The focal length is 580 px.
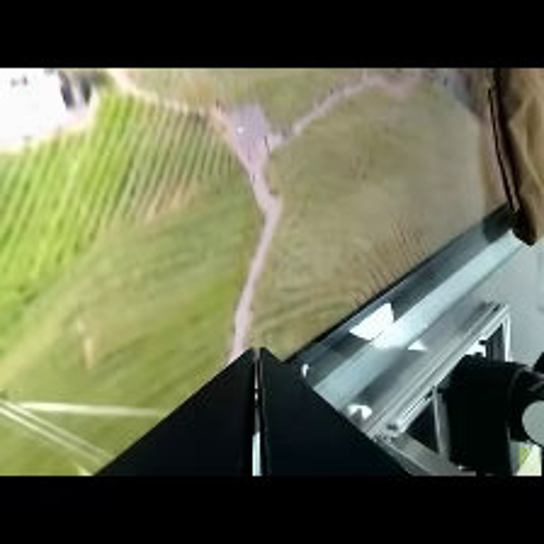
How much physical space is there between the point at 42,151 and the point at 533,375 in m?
0.607

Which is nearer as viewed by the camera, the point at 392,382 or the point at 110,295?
the point at 110,295

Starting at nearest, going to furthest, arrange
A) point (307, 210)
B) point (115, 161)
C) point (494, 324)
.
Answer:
point (115, 161)
point (307, 210)
point (494, 324)

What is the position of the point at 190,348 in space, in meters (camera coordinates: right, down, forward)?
(-0.046, 0.049, 0.425)

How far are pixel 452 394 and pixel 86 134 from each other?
544 mm

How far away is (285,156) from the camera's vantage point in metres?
0.480

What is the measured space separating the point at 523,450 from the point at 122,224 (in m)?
0.624

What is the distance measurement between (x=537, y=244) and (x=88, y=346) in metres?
0.816

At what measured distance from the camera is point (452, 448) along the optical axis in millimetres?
734

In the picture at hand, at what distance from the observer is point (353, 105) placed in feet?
1.779

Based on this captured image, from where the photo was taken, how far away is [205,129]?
0.413 m

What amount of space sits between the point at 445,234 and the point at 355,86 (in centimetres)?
26.1

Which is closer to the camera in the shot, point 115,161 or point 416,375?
point 115,161

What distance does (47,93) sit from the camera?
0.325 metres

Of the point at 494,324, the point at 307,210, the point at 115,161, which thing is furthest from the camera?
the point at 494,324

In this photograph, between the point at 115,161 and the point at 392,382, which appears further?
the point at 392,382

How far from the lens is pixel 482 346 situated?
30.59 inches

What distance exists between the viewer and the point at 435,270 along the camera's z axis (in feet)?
2.333

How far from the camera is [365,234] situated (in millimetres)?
586

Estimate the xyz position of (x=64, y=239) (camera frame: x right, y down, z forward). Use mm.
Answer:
(-111, -25, 342)

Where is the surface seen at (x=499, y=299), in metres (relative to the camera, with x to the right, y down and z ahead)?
(0.359, 0.027, 0.855)

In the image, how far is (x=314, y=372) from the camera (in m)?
0.541
